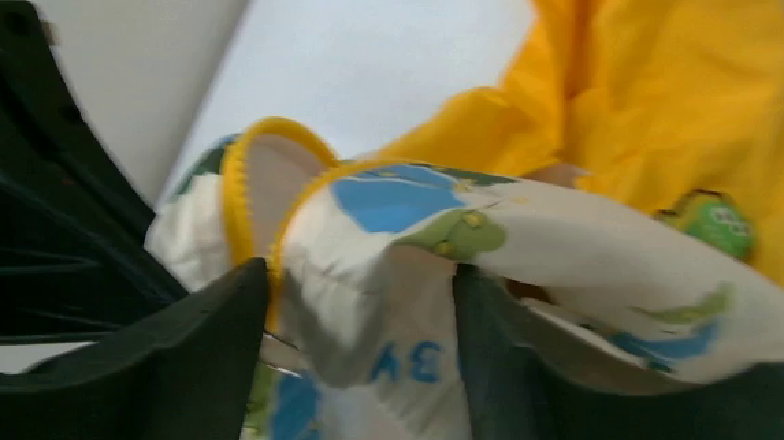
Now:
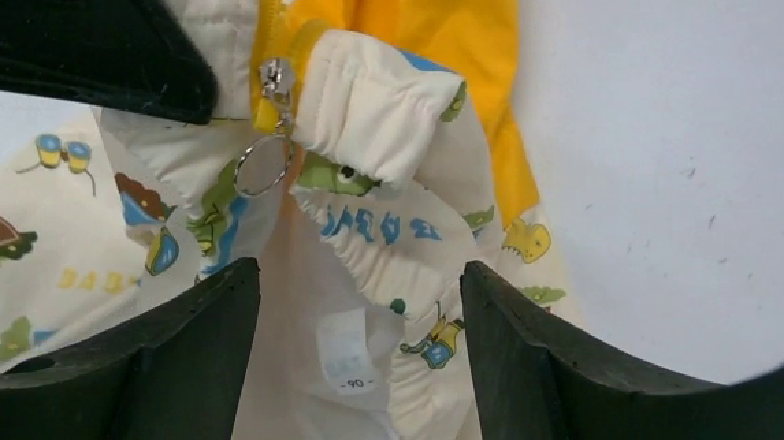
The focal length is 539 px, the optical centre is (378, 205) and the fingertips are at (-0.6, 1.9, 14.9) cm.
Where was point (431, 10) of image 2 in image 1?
[640, 20]
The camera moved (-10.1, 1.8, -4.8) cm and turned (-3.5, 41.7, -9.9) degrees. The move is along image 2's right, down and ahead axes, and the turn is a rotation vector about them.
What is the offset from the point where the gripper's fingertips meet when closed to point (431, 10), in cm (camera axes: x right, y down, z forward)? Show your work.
In image 1: (640, 20)
Lens distortion: small
Corrected for the turn = (640, 20) rotated by (3.5, -41.7, 9.9) degrees = (258, 10)
Parallax in x = 258 − 431 = -173 px
Pixels from centre = 258 − 378 = -120 px
Depth = (focal length × move right − pixels from centre × move ahead) / parallax = (539 × (-10.1) − (-120) × (-4.8)) / (-173) = (-5443.9 − 576) / (-173) = -6019.9 / (-173) = 34.8 cm
Right of the camera = (x − centre x) × depth / focal length = (431 − 378) × 34.8 / 539 = 3.4 cm
Down from the camera = (y − centre y) × depth / focal length = (10 − 205) × 34.8 / 539 = -12.6 cm
From the fingertips = (right, down, depth) − fingertips = (3.4, -12.6, 34.8) − (-0.6, 1.9, 14.9) = (4.0, -14.5, 19.9) cm
Between the fingers? no
